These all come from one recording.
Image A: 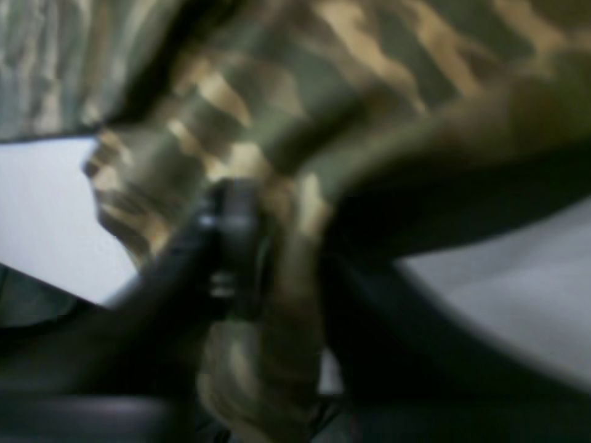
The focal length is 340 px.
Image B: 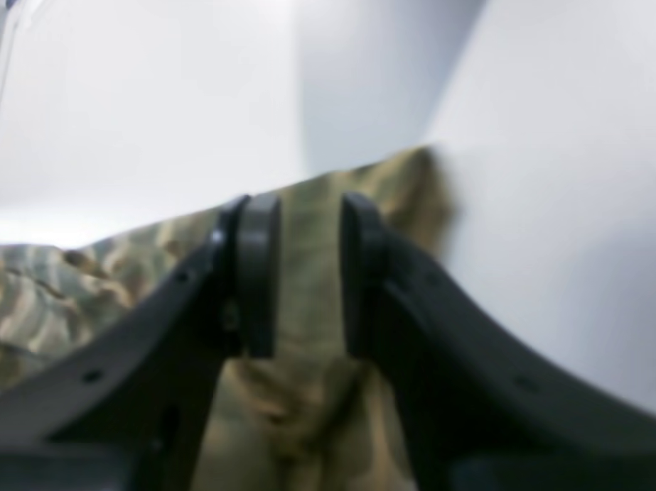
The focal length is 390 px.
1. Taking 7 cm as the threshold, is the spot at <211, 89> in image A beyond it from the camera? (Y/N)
Y
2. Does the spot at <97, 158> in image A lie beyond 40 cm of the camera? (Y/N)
N
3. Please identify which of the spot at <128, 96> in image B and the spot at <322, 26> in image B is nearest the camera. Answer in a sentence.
It looks like the spot at <322, 26> in image B is nearer.
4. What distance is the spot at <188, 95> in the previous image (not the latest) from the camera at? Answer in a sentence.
I'd estimate 14.3 cm.
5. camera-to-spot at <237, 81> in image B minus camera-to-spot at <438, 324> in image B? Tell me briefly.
by 19.1 cm
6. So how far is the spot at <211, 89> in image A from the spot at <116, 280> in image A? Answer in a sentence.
They're about 11.4 cm apart.
